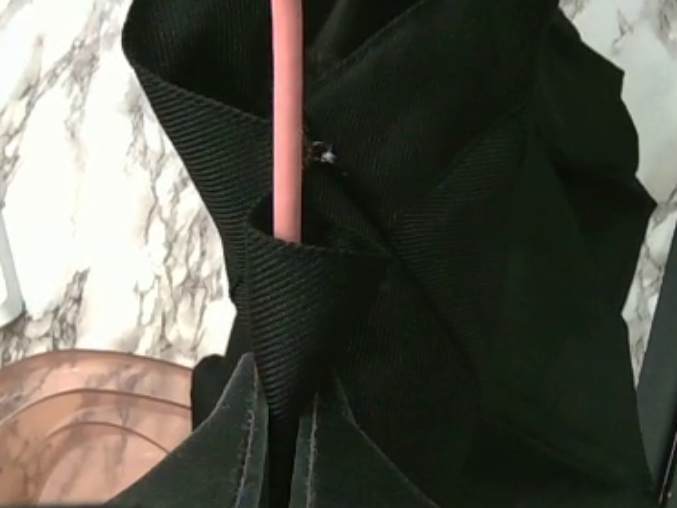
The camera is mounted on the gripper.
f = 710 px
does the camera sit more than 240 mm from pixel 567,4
Yes.
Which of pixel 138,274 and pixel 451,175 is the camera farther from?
Pixel 138,274 is further.
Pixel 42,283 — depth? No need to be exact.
Close to 521 mm.
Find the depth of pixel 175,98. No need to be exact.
I'd say 126 mm.
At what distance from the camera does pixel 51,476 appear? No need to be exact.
It's 445 mm away.
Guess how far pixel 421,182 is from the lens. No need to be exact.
Looks like 158 mm.
